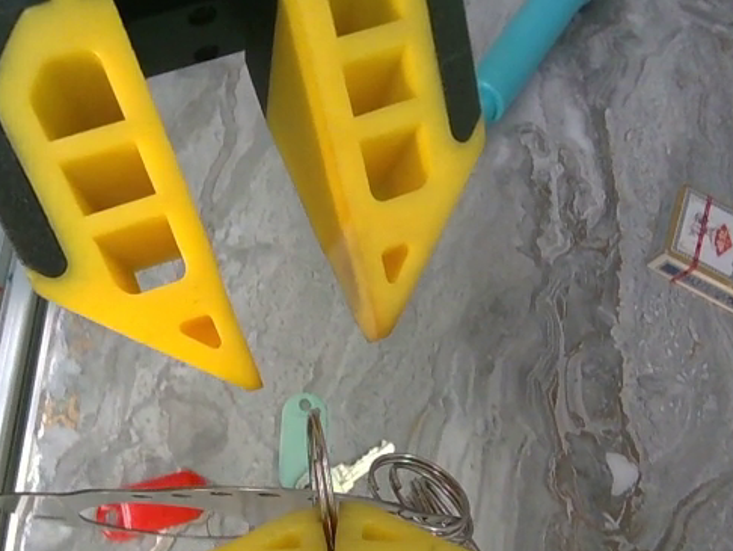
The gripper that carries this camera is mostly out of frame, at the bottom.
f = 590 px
lateral offset of the red tag at (x=150, y=507) from the gripper fingers? Answer in a sentence.
=> The lateral move that lines the hand up with the red tag at (x=150, y=507) is 7.7 centimeters left.
How far is the red tag at (x=150, y=507) from me, looking through this camera? Answer in a sentence.
=> The red tag at (x=150, y=507) has a depth from the camera of 25.8 centimeters.
